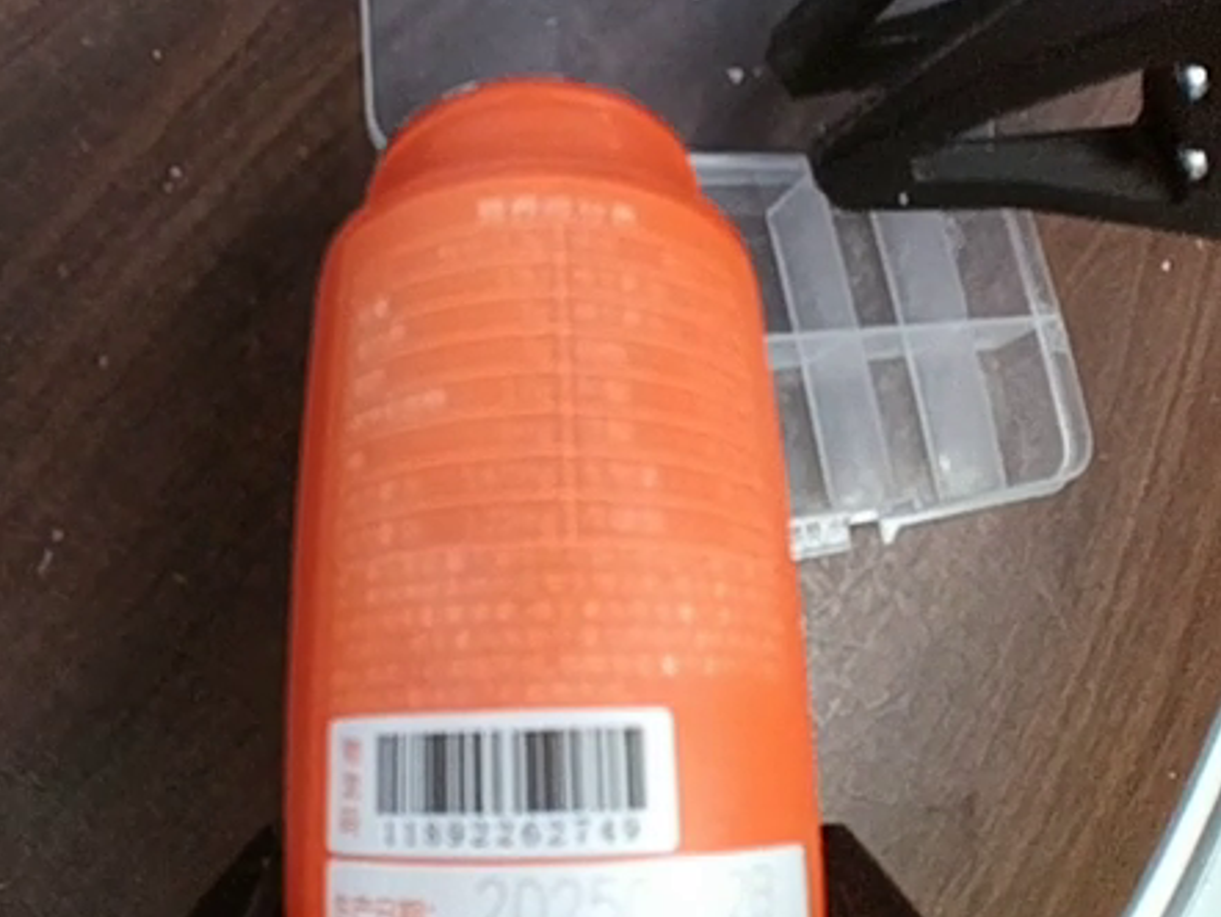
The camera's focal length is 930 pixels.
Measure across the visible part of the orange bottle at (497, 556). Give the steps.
True span ≈ 4.5 cm
Edges: (294, 556), (791, 556)
Span in pixels = 791 - 294 = 497 px
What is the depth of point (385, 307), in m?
0.085
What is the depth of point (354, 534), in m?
0.077
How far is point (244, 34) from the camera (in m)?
0.159
